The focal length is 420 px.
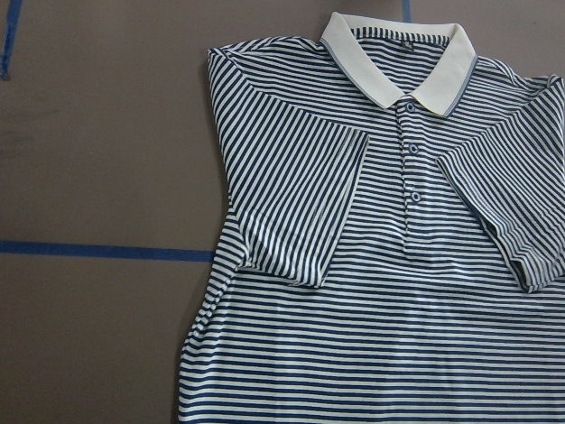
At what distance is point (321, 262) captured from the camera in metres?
0.374

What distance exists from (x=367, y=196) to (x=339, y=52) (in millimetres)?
157

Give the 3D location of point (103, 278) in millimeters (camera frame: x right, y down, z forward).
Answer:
(-142, 53, 333)

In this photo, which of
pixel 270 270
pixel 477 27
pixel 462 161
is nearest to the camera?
pixel 270 270

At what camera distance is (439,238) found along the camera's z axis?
410mm

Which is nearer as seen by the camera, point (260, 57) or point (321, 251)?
point (321, 251)

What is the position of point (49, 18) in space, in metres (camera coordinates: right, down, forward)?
(-0.213, -0.177, 0.382)

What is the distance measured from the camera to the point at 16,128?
34.9 cm

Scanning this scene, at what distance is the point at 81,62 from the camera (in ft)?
1.240

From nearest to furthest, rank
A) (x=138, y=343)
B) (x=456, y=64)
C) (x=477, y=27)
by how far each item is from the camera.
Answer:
(x=138, y=343), (x=456, y=64), (x=477, y=27)

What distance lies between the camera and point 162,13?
41.2 centimetres

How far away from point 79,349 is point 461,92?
449 millimetres

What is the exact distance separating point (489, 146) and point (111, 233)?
1.302 feet

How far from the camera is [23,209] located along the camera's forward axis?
333 millimetres

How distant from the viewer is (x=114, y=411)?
310 mm

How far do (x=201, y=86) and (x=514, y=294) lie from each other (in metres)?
0.366

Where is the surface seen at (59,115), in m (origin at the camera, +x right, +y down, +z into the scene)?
(-0.192, -0.083, 0.360)

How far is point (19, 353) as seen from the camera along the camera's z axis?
0.305 metres

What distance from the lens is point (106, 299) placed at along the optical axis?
12.98 inches

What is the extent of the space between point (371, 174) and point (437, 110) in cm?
11.0

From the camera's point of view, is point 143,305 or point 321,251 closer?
point 143,305

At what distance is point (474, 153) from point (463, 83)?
0.272 ft

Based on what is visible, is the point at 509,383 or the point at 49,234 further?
the point at 509,383
